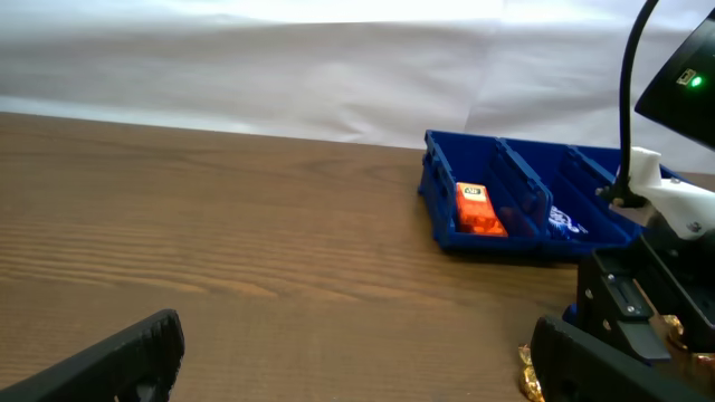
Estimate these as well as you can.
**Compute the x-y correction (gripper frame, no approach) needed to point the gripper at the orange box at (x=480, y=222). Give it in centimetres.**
It's 12 centimetres to the right and 12 centimetres down.

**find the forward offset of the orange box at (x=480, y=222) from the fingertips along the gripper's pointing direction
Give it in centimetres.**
28 centimetres from the fingertips.

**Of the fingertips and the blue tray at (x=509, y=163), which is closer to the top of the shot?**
The blue tray at (x=509, y=163) is closer to the top edge than the fingertips.

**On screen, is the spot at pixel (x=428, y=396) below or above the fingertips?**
In the shot, the spot at pixel (x=428, y=396) is below the fingertips.

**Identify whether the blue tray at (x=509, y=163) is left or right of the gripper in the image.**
From what I can see, right.

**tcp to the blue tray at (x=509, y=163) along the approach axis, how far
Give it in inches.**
Roughly 14 inches.

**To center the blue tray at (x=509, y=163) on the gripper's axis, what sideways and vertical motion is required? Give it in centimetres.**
The in-plane displacement from the gripper axis to the blue tray at (x=509, y=163) amounts to 17 centimetres to the right and 8 centimetres down.

